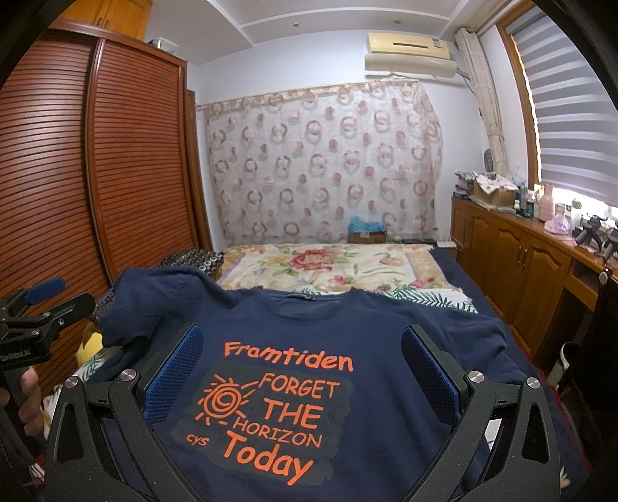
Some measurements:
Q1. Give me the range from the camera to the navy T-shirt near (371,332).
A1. 33 cm

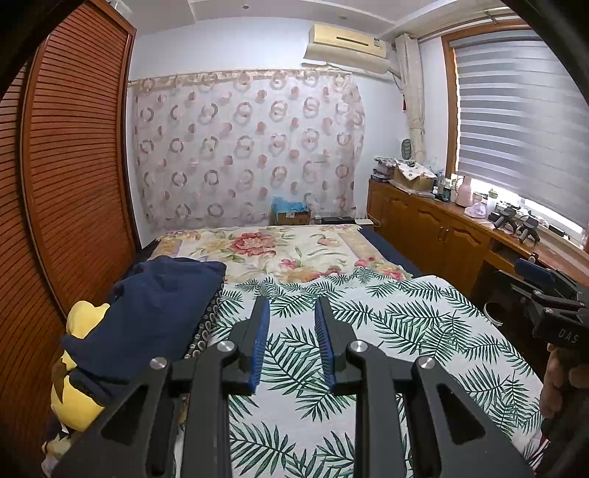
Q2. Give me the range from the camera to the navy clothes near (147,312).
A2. 24 cm

